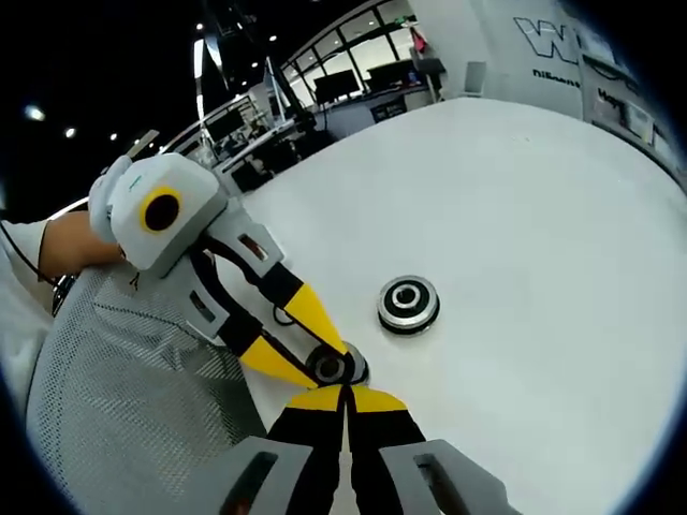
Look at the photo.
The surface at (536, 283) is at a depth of 13.1 centimetres.
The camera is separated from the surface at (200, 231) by 12.8 centimetres.
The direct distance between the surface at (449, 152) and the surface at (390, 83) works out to 221.7 centimetres.
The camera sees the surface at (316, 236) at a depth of 27.1 centimetres.
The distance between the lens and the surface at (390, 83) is 167.3 centimetres.
